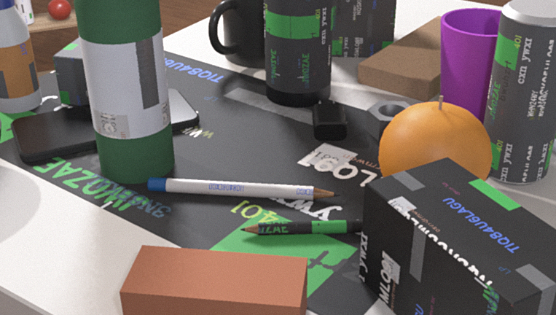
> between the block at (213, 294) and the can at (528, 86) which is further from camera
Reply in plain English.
Looks like the can.
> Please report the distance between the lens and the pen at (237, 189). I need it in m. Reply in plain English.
About 0.526m.
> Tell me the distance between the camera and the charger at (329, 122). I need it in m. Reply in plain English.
0.596m, roughly.
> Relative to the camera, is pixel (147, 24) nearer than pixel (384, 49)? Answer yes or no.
Yes.
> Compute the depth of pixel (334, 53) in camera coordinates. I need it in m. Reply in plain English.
The depth is 0.765m.
